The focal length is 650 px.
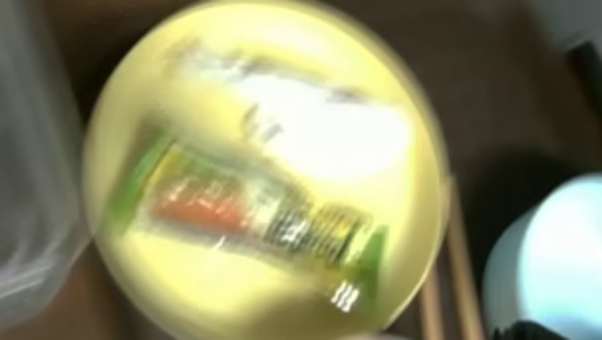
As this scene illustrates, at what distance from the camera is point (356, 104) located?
1.108 feet

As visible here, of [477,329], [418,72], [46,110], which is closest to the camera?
[46,110]

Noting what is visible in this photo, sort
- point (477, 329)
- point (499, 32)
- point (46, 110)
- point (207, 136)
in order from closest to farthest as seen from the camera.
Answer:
point (46, 110), point (207, 136), point (477, 329), point (499, 32)

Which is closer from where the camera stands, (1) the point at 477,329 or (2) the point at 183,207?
(2) the point at 183,207

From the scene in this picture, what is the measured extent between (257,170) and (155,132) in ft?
0.183

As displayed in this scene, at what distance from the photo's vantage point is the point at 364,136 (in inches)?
13.31

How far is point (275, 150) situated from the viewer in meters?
0.335

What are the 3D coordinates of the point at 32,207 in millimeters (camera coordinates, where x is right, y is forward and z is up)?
(-126, 290, -18)

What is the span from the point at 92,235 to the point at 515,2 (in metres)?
0.311

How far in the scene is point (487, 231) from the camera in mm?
383

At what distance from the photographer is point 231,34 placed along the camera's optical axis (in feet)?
1.128

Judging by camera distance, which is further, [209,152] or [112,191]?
[209,152]

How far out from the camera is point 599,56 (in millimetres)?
416

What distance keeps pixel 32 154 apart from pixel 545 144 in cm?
30.0

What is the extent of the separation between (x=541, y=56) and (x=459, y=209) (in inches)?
4.99

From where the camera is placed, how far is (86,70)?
322 mm

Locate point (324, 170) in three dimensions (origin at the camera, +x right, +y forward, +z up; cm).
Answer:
(1.1, 34.6, 0.0)

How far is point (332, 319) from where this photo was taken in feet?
1.077

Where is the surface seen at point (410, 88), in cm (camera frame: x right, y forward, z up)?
(5.8, 36.1, 4.5)

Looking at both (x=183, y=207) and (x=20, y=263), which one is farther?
(x=183, y=207)

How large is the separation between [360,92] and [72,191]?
0.167 metres

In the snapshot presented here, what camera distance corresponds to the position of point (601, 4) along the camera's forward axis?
406 millimetres
